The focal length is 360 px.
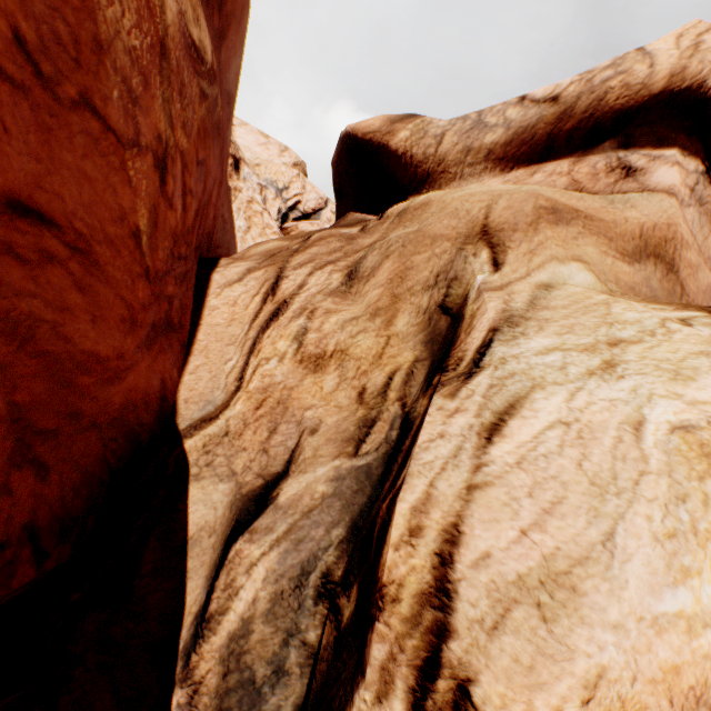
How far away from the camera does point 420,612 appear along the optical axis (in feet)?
7.00

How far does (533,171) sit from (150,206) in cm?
610

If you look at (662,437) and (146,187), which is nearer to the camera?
(662,437)

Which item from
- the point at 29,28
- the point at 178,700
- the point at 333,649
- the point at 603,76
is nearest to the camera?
the point at 29,28

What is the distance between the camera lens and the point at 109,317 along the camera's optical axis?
3104 millimetres

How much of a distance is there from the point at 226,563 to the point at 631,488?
3664 mm

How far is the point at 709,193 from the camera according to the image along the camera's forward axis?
5480 mm

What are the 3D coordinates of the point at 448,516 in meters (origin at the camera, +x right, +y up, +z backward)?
(0.59, -1.03, -2.28)

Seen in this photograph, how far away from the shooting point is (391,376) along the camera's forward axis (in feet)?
14.3

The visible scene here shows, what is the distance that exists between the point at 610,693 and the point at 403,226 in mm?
5251

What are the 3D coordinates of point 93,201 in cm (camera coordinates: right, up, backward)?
(-212, 125, -288)

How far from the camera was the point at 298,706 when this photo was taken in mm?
3322

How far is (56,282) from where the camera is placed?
8.66 feet

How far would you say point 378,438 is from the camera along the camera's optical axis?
4.04 meters

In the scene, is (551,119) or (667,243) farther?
(551,119)

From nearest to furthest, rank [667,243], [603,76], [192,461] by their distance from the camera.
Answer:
[192,461]
[667,243]
[603,76]

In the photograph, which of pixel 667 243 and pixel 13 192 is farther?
pixel 667 243

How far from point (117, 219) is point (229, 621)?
3.88 meters

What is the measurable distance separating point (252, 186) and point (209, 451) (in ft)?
114

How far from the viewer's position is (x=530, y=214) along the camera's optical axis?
445 cm

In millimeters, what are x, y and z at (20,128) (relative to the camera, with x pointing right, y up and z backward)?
(-2092, 1419, -2221)

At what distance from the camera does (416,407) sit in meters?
3.84

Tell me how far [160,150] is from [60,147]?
1.08 m
